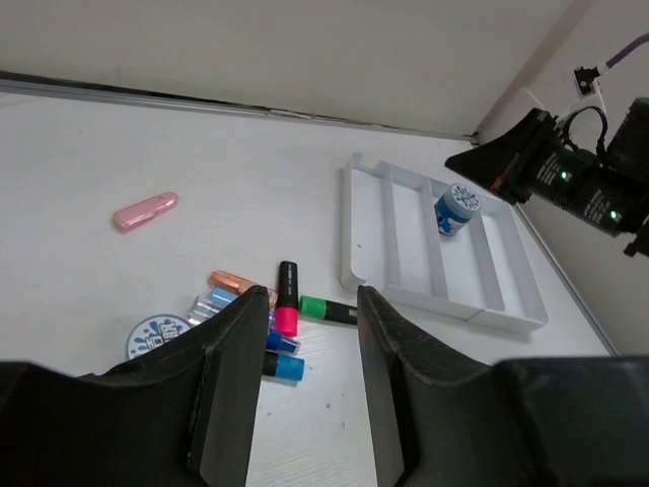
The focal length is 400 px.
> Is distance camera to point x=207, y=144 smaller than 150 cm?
yes
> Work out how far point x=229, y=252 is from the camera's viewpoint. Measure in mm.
Somewhere near 520 mm.
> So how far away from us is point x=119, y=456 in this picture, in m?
The camera is 0.050 m from point x=119, y=456.
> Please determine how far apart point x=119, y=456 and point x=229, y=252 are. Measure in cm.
I'd say 48.1 cm.
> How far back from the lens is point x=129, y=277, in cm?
I'd estimate 45.0 cm.
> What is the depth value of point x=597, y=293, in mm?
That's 787 mm.
